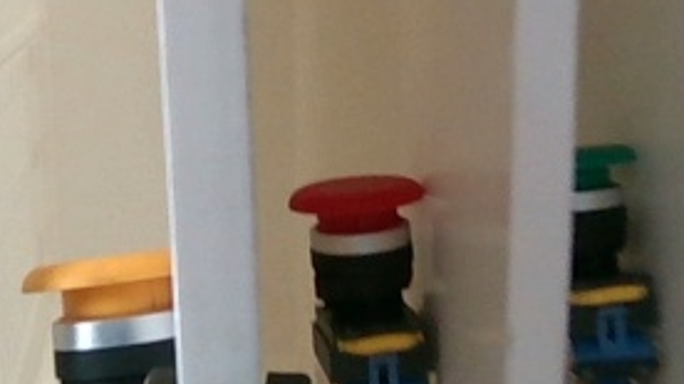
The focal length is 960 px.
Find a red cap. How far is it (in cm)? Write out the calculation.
Location: (355, 201)
Endpoints: (291, 205), (407, 205)
Size in the image = 407 - 291 = 116 px
Real size ≈ 3.2 cm
Distance = focal length * real size / size in the image = 960 * 3.2 / 116 = 26.5 cm
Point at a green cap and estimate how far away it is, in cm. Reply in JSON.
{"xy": [596, 162], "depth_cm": 28.6}
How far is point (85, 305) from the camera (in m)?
0.214
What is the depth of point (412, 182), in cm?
27.3
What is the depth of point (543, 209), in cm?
18.5
